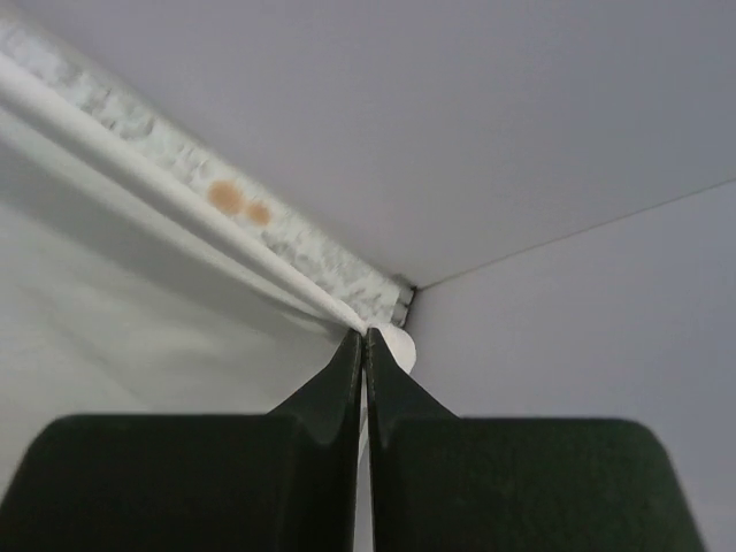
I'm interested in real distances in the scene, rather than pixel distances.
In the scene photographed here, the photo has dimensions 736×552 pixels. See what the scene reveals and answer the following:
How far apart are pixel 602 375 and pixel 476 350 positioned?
5.80 inches

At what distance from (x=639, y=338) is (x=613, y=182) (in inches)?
5.40

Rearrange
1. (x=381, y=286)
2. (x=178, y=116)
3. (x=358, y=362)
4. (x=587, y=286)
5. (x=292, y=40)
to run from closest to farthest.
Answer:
(x=358, y=362) < (x=292, y=40) < (x=587, y=286) < (x=178, y=116) < (x=381, y=286)

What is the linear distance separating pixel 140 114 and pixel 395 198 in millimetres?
282

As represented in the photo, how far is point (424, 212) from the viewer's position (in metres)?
0.505

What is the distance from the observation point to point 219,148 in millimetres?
519

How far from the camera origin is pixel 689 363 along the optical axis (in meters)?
0.316

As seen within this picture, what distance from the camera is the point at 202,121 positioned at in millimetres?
490

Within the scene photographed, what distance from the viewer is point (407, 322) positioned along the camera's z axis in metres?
0.626

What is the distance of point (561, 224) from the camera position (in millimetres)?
454

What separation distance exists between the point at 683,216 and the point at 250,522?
0.448 metres

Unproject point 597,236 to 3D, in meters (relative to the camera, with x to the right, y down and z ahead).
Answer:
(0.224, -0.044, 0.439)

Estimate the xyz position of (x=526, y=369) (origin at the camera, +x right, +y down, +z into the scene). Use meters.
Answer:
(0.150, 0.084, 0.427)

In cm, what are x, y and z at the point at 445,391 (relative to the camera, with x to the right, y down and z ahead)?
(8.5, 12.1, 49.7)

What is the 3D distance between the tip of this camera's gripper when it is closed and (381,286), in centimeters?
45.1

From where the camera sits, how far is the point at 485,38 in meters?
0.324

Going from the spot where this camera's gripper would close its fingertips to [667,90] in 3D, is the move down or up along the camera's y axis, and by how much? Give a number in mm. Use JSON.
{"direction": "up", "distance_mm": 153}

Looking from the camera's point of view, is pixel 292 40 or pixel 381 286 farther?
pixel 381 286

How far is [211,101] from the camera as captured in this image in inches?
18.24

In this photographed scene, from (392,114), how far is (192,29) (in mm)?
192

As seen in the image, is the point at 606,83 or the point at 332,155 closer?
the point at 606,83

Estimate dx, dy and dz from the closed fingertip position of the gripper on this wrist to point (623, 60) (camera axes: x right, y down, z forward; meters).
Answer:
(0.177, -0.171, 0.157)

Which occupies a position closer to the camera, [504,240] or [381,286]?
[504,240]

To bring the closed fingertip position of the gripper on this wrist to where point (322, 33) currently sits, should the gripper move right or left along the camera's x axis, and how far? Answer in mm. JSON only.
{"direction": "left", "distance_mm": 36}

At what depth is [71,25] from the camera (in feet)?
1.420

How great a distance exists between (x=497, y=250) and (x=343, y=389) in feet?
1.501

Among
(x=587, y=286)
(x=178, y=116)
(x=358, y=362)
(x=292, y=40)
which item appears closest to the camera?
(x=358, y=362)
